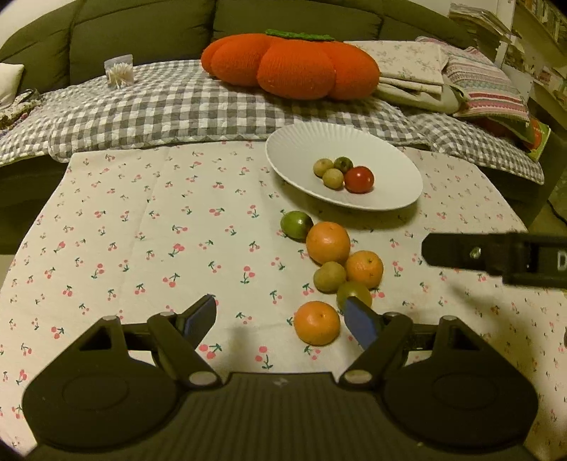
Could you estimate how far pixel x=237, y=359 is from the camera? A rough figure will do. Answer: Around 18 centimeters
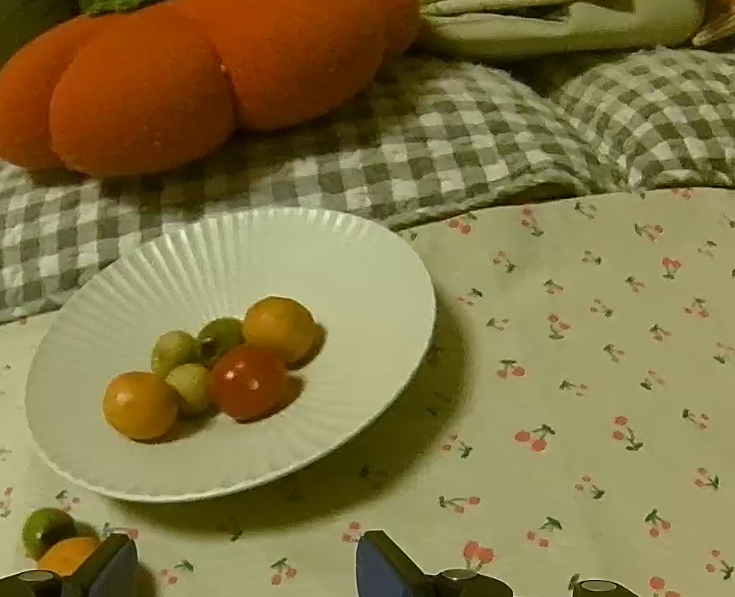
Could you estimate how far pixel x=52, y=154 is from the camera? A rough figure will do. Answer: Around 41 centimeters
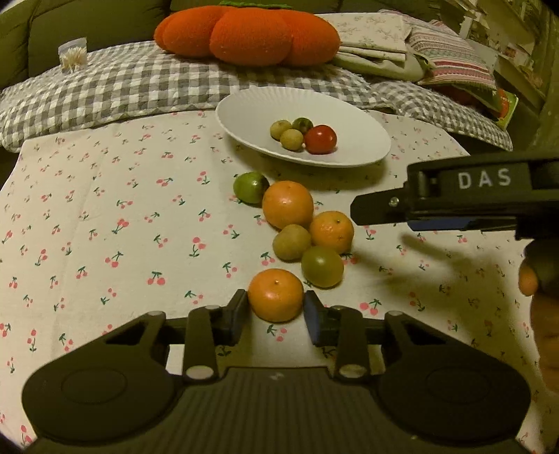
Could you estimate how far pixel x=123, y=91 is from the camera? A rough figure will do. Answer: Around 30 centimeters
